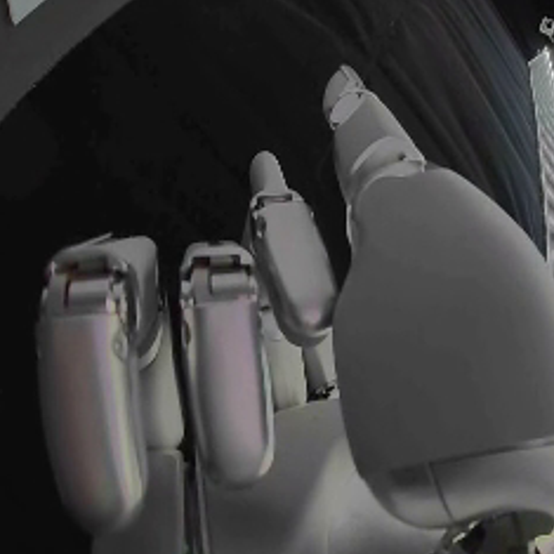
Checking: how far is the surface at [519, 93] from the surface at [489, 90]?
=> 0.727 meters
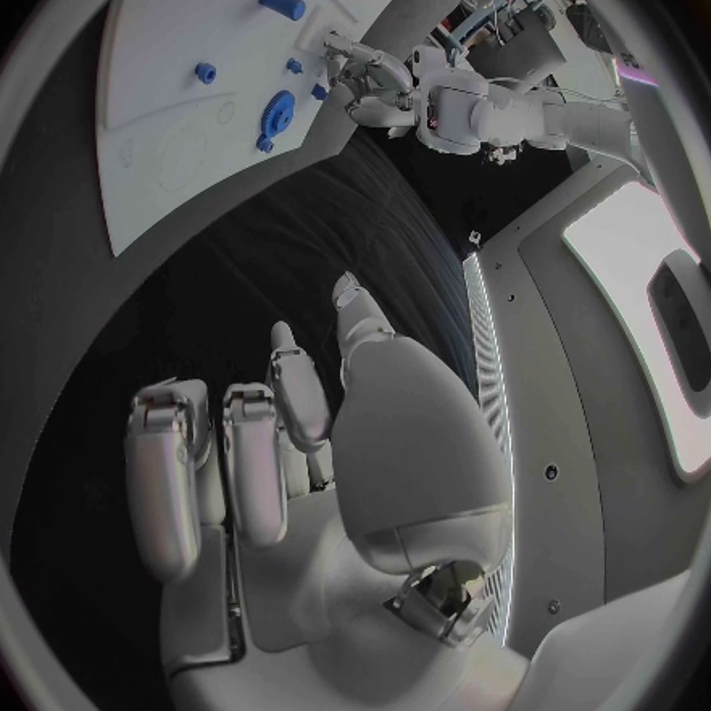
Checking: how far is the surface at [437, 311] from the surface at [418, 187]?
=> 1.986 meters
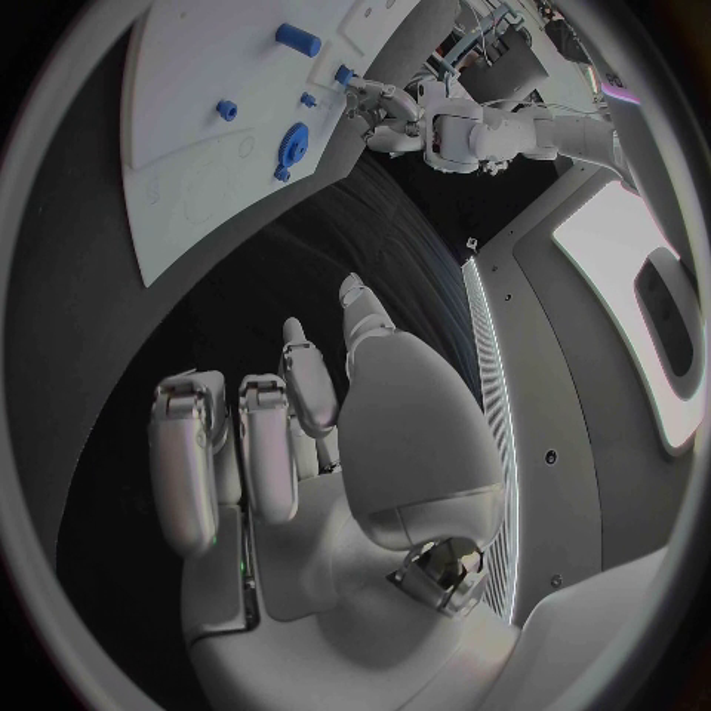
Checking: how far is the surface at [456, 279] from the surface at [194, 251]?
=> 2.923 meters
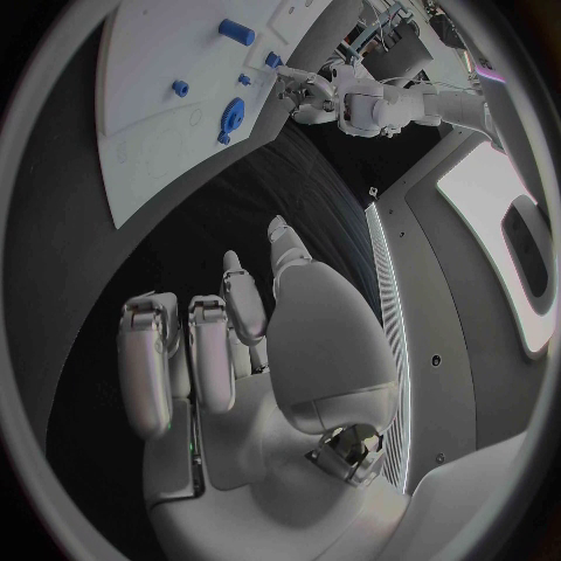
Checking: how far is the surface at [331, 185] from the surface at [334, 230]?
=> 0.894 meters
